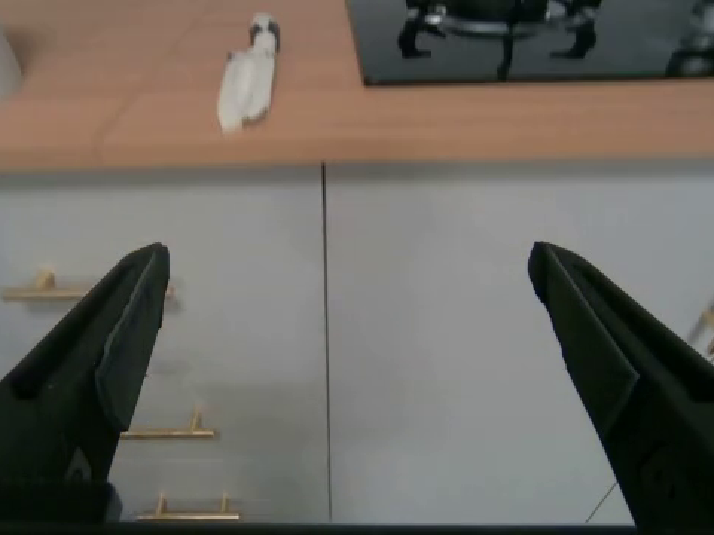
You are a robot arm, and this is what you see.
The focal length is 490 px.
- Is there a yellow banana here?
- No, there isn't.
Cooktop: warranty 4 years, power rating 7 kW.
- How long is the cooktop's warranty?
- The cooktop's warranty is 4 years.
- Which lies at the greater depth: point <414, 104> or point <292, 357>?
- I'd go with point <292, 357>.
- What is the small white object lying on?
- The wooden counter.
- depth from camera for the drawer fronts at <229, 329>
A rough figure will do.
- 19 inches, roughly.
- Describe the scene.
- A kitchen counter with a wooden top holds a black gas cooktop and a small white object. Below it are pale cabinet fronts, with brass-coloured bar handles on the left. Two dark gripper fingers reach in from the sides.
